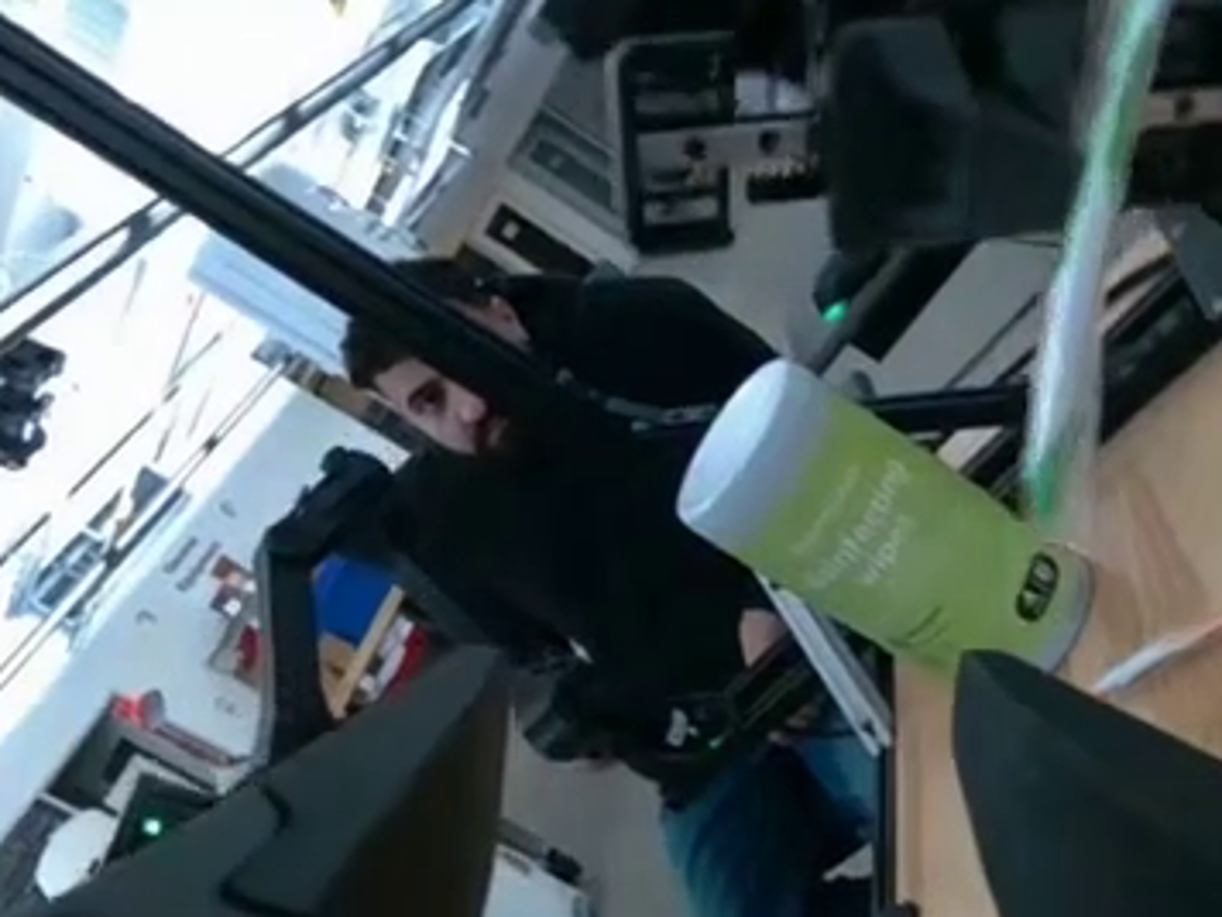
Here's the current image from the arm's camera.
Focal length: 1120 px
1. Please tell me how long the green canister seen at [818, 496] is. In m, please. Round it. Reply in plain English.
The maximum extent of the green canister seen at [818, 496] is roughly 0.23 metres.
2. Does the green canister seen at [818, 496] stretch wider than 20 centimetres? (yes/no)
No
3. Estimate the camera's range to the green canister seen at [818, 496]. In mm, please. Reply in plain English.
Along the camera's viewing axis, the green canister seen at [818, 496] is 576 millimetres out.
